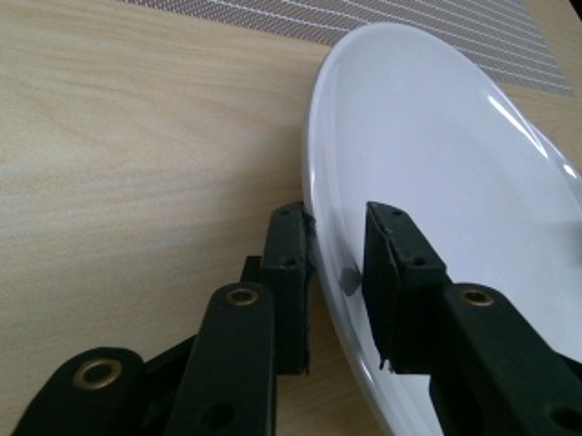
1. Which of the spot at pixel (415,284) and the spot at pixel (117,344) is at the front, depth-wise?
The spot at pixel (415,284).
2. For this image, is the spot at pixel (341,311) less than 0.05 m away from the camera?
No.
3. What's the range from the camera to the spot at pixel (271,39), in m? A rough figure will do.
0.19 m.
